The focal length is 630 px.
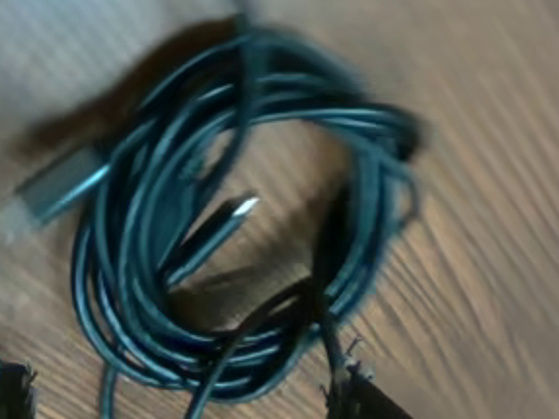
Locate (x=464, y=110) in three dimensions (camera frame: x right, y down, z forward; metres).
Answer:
(0.065, -0.036, 0.236)

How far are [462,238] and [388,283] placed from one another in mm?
38

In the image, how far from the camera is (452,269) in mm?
274

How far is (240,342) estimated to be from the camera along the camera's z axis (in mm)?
207

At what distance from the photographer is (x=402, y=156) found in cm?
21.6

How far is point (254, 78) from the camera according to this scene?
169mm

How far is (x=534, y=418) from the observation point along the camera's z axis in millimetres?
376

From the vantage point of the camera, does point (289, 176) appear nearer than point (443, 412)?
Yes

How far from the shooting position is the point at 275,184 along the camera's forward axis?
204mm

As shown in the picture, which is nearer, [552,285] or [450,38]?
[450,38]

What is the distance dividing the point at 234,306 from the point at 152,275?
45mm

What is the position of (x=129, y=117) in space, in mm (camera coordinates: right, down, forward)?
(-40, -24, 164)

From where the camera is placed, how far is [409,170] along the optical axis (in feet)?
0.760

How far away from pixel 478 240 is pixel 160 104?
163 millimetres

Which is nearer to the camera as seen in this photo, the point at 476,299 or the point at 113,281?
the point at 113,281

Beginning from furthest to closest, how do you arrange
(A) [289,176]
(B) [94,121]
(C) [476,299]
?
(C) [476,299] > (A) [289,176] > (B) [94,121]

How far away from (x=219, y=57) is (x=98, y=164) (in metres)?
0.044

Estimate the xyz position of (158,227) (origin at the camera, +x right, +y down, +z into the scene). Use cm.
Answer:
(-3.4, 0.5, 17.5)

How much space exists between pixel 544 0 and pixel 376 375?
0.524ft

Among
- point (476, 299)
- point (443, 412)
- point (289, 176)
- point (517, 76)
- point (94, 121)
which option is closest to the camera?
point (94, 121)

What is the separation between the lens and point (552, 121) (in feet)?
0.873

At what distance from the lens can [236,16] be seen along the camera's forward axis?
0.560 ft

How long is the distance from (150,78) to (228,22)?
27mm
